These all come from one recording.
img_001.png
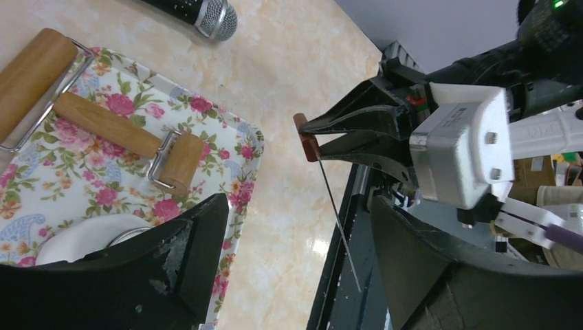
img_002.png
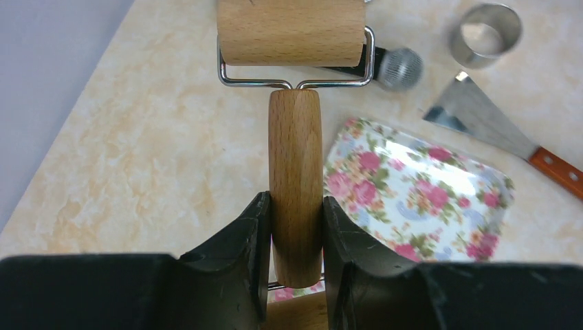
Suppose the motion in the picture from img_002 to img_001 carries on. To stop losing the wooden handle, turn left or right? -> left
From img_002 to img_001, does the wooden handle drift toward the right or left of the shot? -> left
